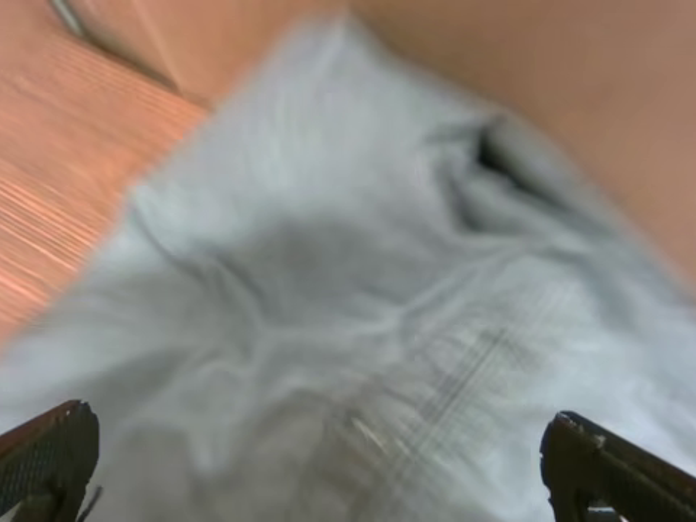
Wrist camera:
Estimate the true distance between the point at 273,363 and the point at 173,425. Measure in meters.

I get 0.044 meters.

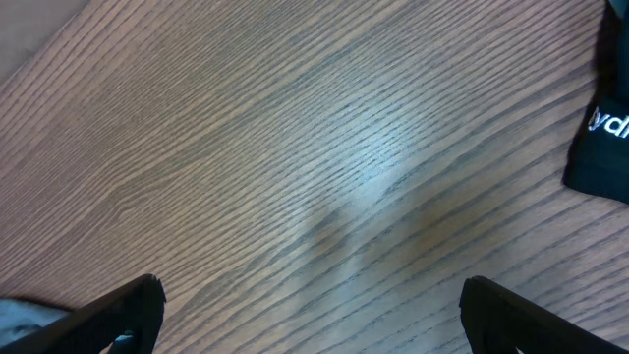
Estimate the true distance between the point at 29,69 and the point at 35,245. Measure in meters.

I get 0.156 meters.

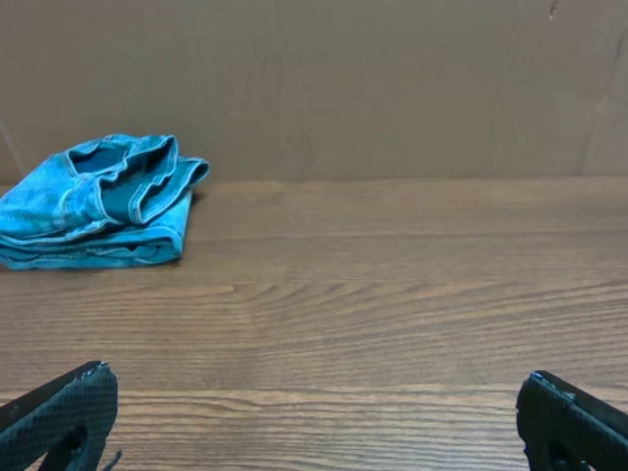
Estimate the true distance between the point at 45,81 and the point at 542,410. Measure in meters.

I get 0.653 meters.

